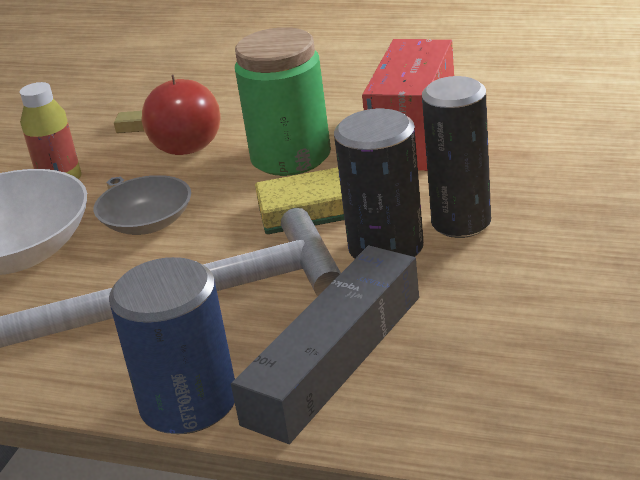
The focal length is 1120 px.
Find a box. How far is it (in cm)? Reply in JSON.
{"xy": [325, 344], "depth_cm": 81.1}
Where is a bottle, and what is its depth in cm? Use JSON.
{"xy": [47, 131], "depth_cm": 111.0}
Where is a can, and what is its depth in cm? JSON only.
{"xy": [379, 181], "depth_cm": 90.5}
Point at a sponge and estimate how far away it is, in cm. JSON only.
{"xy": [301, 195], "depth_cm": 102.4}
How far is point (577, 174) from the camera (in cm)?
104.7
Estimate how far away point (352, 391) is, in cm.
82.7
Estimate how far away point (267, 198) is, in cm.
102.7
